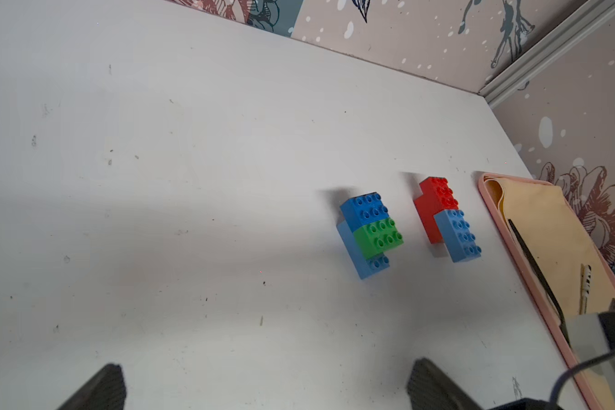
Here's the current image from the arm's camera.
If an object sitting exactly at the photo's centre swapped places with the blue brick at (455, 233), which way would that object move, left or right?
Right.
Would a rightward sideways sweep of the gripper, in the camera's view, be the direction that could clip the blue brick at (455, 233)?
Yes.
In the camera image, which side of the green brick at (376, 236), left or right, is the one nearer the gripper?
Left.
